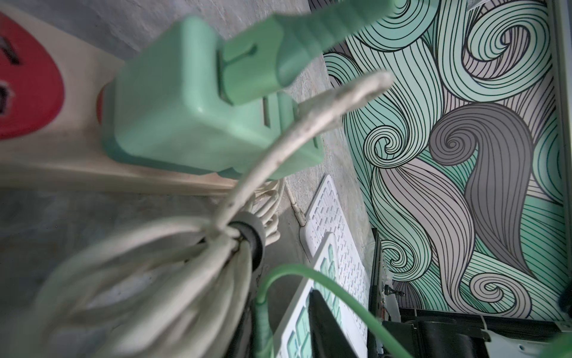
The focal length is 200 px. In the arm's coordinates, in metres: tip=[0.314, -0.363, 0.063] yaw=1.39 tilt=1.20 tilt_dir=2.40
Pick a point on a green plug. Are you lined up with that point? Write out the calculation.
Green plug: pixel (265, 57)
Where the gripper would land if lowered straight down: (282, 296)
Error right in the picture: about -0.067 m
Error up in the picture: about 0.046 m
Picture right, in the arm's axes = (cos(yaw), sin(yaw)) = (cos(1.39), sin(1.39)) = (0.180, 0.984)
Picture up, in the arm's axes = (-sin(yaw), cos(yaw)) = (-0.984, 0.180)
Move = error right * picture right + error up * picture up = -0.067 * (0.180, 0.984) + 0.046 * (-0.984, 0.180) = (-0.057, -0.058) m
New position = tip + move = (0.314, -0.363) + (-0.057, -0.058) = (0.257, -0.421) m
Length of the move = sqrt((-0.057)^2 + (-0.058)^2) = 0.081 m
Lined up (within 0.02 m)? 0.081 >= 0.02, so no
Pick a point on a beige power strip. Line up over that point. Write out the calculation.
Beige power strip: pixel (58, 158)
Where the gripper would land if lowered straight down: (282, 296)
Error right in the picture: about -0.085 m
Error up in the picture: about 0.038 m
Picture right, in the arm's axes = (cos(yaw), sin(yaw)) = (cos(1.39), sin(1.39)) = (0.180, 0.984)
Picture up, in the arm's axes = (-sin(yaw), cos(yaw)) = (-0.984, 0.180)
Move = error right * picture right + error up * picture up = -0.085 * (0.180, 0.984) + 0.038 * (-0.984, 0.180) = (-0.053, -0.077) m
New position = tip + move = (0.314, -0.363) + (-0.053, -0.077) = (0.261, -0.440) m
Length of the move = sqrt((-0.053)^2 + (-0.077)^2) = 0.093 m
Lined up already (within 0.02 m)? 0.093 >= 0.02, so no
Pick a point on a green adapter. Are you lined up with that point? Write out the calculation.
Green adapter: pixel (195, 111)
Where the gripper would land if lowered straight down: (282, 296)
Error right in the picture: about -0.072 m
Error up in the picture: about 0.038 m
Picture right, in the arm's axes = (cos(yaw), sin(yaw)) = (cos(1.39), sin(1.39)) = (0.180, 0.984)
Picture up, in the arm's axes = (-sin(yaw), cos(yaw)) = (-0.984, 0.180)
Move = error right * picture right + error up * picture up = -0.072 * (0.180, 0.984) + 0.038 * (-0.984, 0.180) = (-0.050, -0.064) m
New position = tip + move = (0.314, -0.363) + (-0.050, -0.064) = (0.264, -0.427) m
Length of the move = sqrt((-0.050)^2 + (-0.064)^2) = 0.081 m
Lined up (within 0.02 m)? 0.081 >= 0.02, so no
